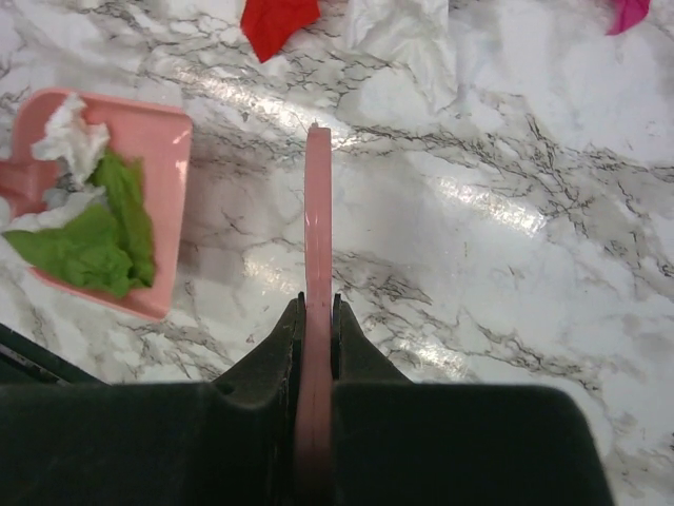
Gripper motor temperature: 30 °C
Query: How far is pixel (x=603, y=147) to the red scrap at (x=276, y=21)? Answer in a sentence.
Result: As the crow flies, pixel (x=603, y=147) to the red scrap at (x=276, y=21) is 25.5 cm.
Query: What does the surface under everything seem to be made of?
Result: It looks like white marble with grey veins, or something patterned to look like it.
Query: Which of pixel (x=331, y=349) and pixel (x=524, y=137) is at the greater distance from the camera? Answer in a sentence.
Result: Checking pixel (x=331, y=349) against pixel (x=524, y=137), the farther from the camera turns out to be pixel (x=524, y=137).
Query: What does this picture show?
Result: A robot gripper holds a long pink object above a white marble-patterned surface, with a pink dustpan-like container of green and white scraps on the left and more scraps along the top edge.
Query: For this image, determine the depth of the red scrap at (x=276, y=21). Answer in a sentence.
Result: Relative to the camera, the red scrap at (x=276, y=21) sits at a depth of 30.7 cm.
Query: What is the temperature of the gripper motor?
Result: 30 °C
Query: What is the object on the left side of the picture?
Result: It is a pink container that looks like a dustpan, with crumpled green and white scraps in it.
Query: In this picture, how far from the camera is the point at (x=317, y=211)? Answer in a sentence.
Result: The camera's distance to the point at (x=317, y=211) comes out to 14.5 cm.
